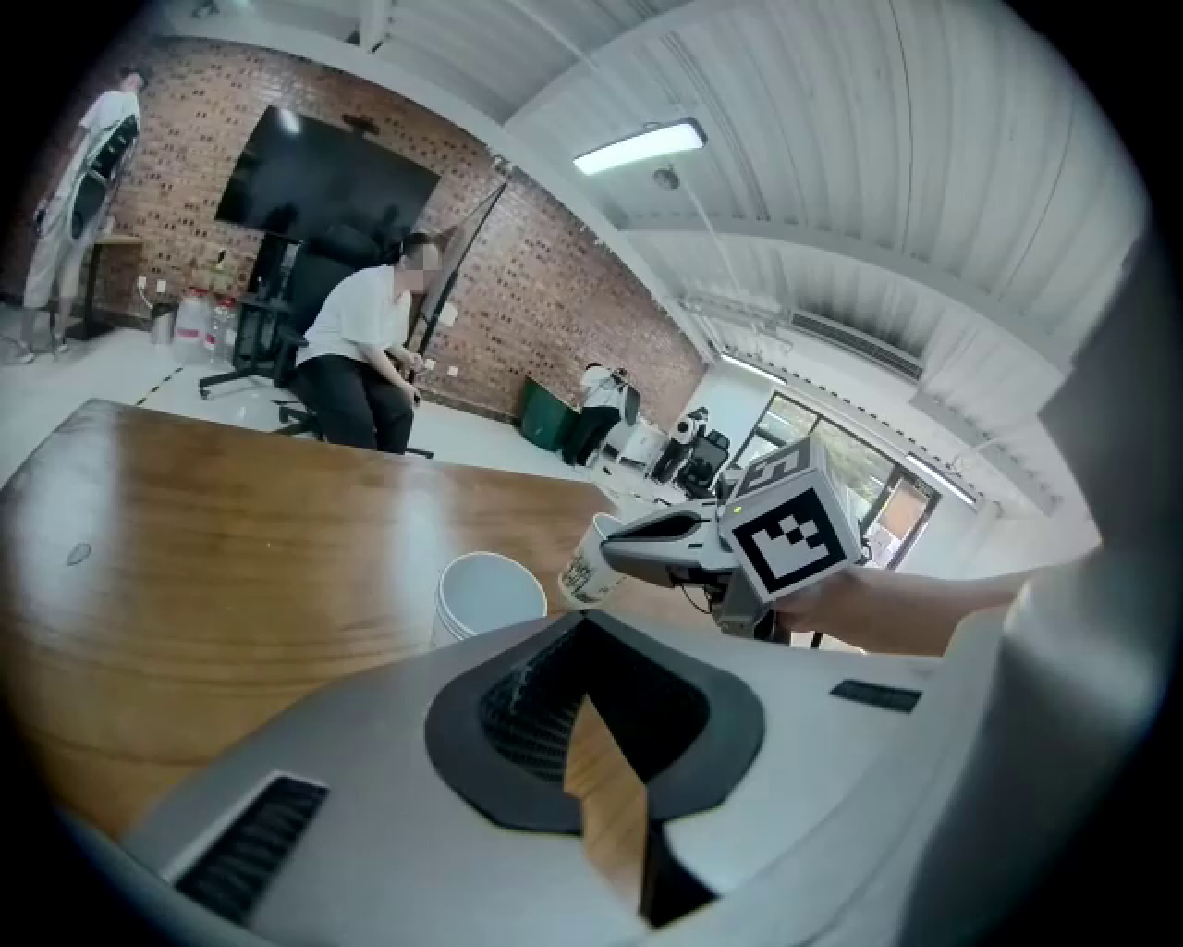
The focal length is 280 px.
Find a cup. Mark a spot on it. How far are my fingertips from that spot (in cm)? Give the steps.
Where the fingertips would meet: at (605, 594), depth ≈ 11.0 cm
Cup: at (588, 579), depth ≈ 26.8 cm
Forward = object depth - fingertip depth = 26.8 - 11.0 = 15.8 cm
Right of the fingertips ≈ -0.5 cm
Down from the fingertips ≈ 6.1 cm
Total distance = √(forward² + right² + down²) = √(15.8² + (-0.5)² + 6.1²) = 16.9 cm
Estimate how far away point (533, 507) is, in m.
0.492
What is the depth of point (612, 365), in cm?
379.0
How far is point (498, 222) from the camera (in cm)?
202.8
